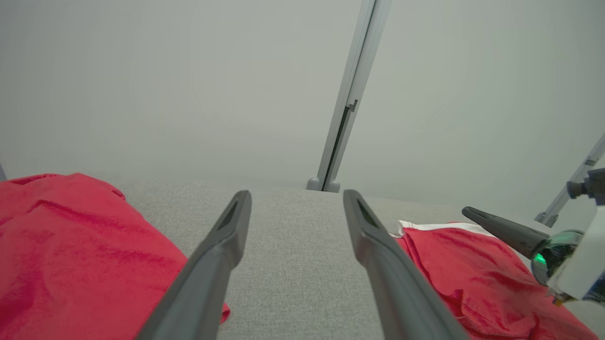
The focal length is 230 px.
Give me the direct distance from the spot at [210, 40] to the spot at [266, 233]. Roughly is fine. Use a full sentence. A string stretched from the spot at [210, 40] to the spot at [266, 233] would measure 20 inches.
camera to the spot at [387, 215] distance pls
Roughly is fine. Use a full sentence. From the lens, the spot at [387, 215] is about 16 inches away.
Camera-to-spot at [210, 40] range? Roughly is fine. Tell me briefly. The scene depth at the spot at [210, 40] is 22 inches.
